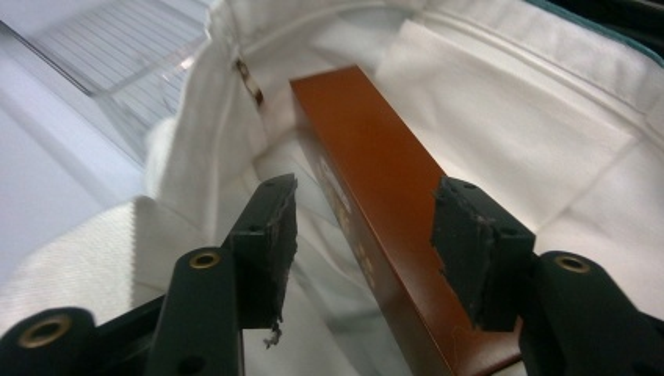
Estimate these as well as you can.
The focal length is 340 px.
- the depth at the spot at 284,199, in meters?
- I'd say 0.086 m.
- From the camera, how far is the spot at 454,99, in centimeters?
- Close to 22.9 cm.
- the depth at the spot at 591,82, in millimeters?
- The spot at 591,82 sits about 192 mm away.
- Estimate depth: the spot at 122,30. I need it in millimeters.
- 363 mm, roughly.
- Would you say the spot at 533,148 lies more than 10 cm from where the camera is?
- yes
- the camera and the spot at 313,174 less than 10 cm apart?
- no
